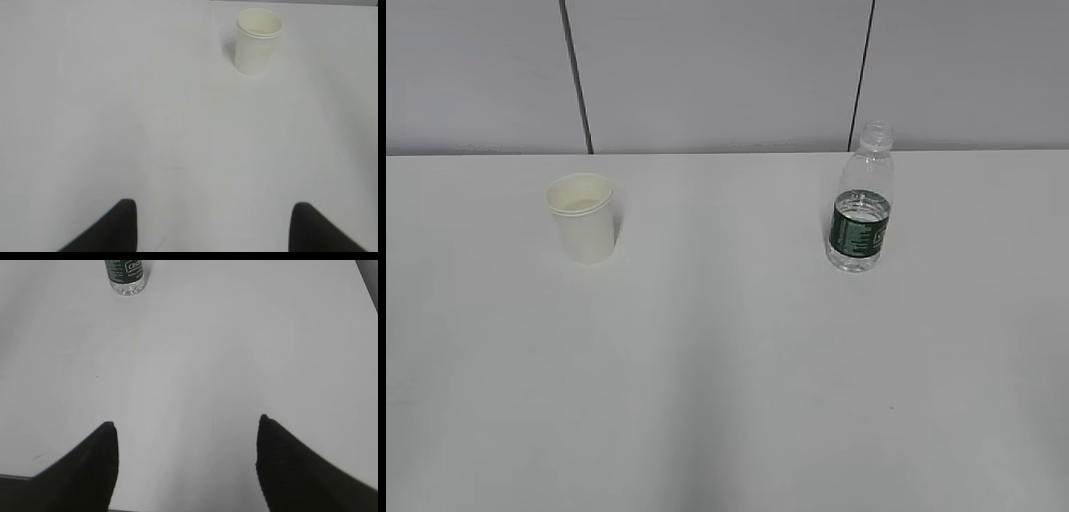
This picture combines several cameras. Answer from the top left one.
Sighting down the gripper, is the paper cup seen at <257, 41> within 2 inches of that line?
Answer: no
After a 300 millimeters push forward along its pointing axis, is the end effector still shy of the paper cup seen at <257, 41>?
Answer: yes
